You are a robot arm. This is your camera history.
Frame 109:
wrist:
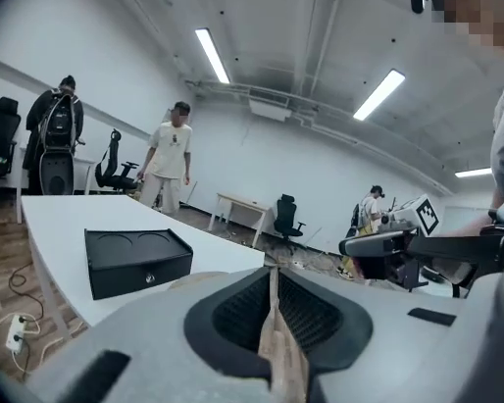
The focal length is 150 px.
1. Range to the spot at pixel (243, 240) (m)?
2.89 meters
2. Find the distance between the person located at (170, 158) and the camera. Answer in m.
1.63 meters
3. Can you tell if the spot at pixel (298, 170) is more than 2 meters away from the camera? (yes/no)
yes
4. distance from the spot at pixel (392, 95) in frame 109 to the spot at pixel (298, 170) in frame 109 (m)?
2.68 meters
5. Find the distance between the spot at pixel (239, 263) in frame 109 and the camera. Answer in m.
0.53 meters
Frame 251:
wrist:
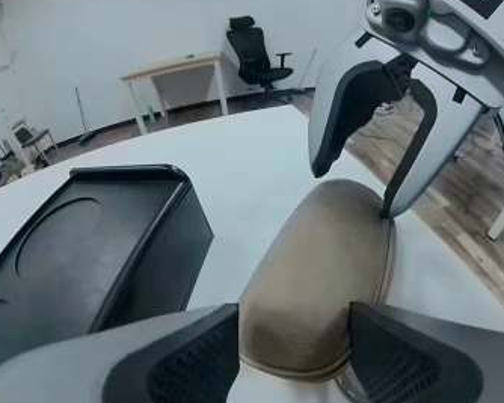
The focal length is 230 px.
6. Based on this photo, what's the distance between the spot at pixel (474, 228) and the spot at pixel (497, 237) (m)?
0.15 meters
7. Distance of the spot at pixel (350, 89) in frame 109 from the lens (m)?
2.17 meters
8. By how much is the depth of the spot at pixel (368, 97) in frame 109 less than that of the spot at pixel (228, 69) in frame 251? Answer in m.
1.42 meters
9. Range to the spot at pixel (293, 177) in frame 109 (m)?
3.46 meters
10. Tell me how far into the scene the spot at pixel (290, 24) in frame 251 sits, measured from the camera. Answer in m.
2.59 meters
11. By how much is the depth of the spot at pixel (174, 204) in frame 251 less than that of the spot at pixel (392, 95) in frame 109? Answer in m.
1.60 meters
